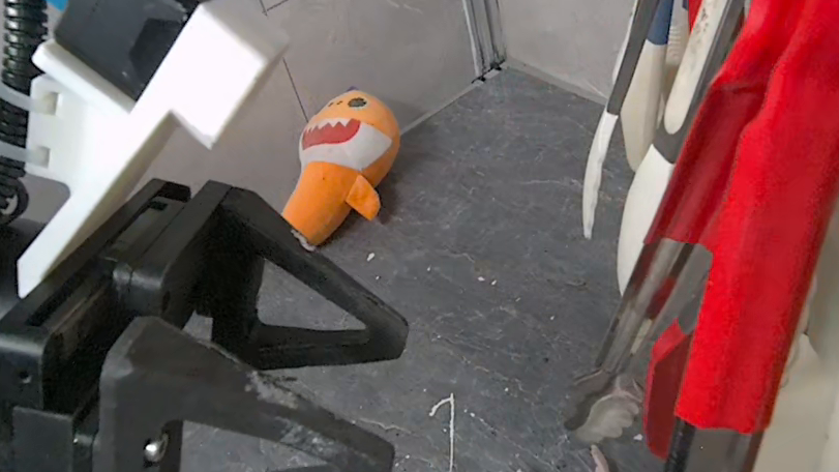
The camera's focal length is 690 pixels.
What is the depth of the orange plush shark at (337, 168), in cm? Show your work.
Physical span ≈ 8.7 cm
Endpoints: (300, 157), (380, 181)
Span in the image = √((380 - 300)² + (181 - 157)²) = 84 px
Distance = focal length · physical span / span in the image = 690 · 8.7 / 84 = 71.5 cm
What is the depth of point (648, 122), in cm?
35.1
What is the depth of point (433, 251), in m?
0.70
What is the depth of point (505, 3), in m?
0.91
